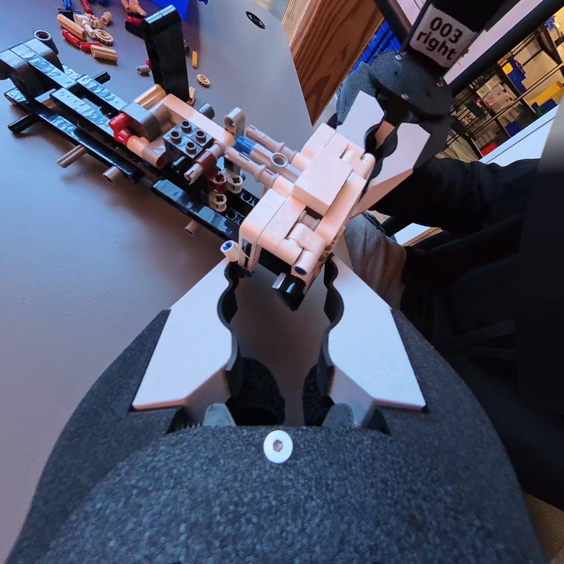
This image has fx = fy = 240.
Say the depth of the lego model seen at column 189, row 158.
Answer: 4.4 in.
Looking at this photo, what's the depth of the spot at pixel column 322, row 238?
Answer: 3.7 in.
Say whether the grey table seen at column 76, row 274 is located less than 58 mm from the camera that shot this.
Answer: No.
